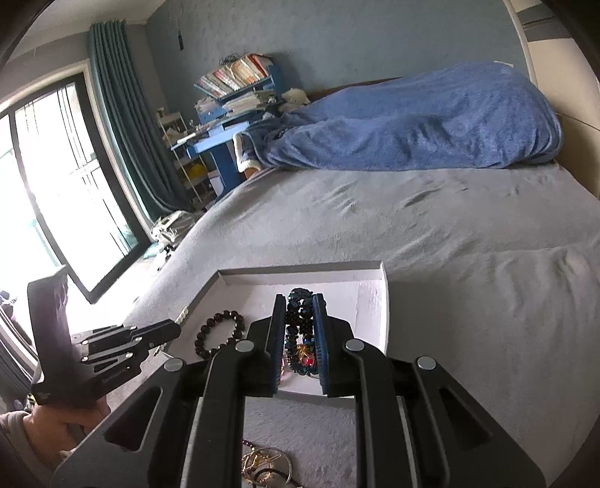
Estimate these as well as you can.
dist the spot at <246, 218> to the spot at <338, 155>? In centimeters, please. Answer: 43.1 cm
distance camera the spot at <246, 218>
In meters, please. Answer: 0.657 m
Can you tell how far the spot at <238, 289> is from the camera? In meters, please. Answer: 0.395 m
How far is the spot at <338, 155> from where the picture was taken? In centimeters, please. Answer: 81.8 cm
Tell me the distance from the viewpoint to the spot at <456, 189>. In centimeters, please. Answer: 46.6 cm
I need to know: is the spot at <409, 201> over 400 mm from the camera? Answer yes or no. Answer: yes
